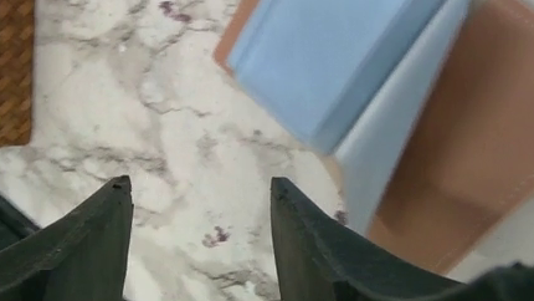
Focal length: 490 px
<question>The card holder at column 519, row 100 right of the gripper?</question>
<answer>Yes</answer>
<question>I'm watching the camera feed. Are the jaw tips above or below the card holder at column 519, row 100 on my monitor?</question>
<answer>Below</answer>
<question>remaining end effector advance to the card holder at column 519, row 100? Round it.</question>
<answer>1 inch</answer>
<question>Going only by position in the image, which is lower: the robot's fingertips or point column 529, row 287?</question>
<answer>Point column 529, row 287</answer>
